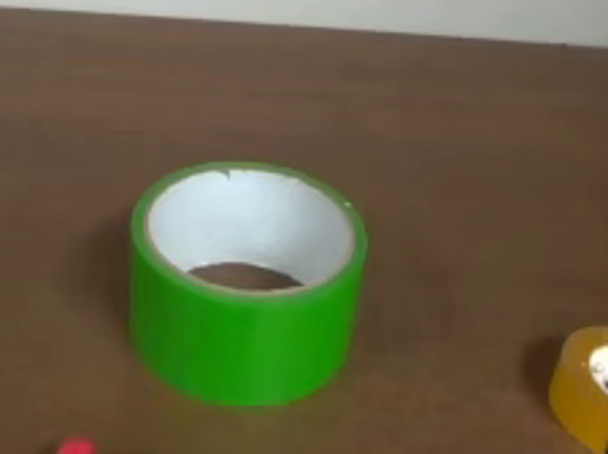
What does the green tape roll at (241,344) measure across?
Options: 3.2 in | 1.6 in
3.2 in
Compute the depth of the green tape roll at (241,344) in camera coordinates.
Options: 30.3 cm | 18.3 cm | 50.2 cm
30.3 cm
